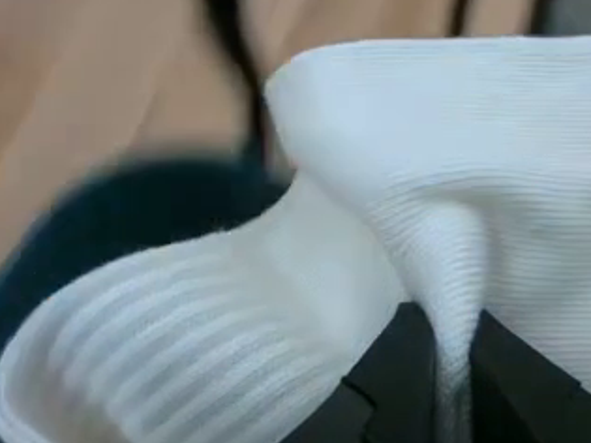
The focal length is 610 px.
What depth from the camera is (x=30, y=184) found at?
0.321 metres

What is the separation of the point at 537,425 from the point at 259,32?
0.355 meters

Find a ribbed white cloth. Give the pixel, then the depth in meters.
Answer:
(400, 241), 0.111 meters

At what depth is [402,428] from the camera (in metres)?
0.063

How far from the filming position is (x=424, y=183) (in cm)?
11.3

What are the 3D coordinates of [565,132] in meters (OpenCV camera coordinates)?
(0.055, -0.018, 0.118)

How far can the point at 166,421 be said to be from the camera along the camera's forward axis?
0.118m

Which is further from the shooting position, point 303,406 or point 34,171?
point 34,171

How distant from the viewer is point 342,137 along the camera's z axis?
0.400 ft

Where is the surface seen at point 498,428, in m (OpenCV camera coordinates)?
(0.025, 0.025, 0.071)

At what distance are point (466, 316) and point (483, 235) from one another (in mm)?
20

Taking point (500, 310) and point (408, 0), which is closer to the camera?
point (500, 310)

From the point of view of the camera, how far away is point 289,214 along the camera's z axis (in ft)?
0.440

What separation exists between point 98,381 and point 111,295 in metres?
0.016

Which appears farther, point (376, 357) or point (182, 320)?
point (182, 320)

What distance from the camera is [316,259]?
0.420ft

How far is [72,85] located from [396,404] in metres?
0.310

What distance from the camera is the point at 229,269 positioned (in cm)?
13.0
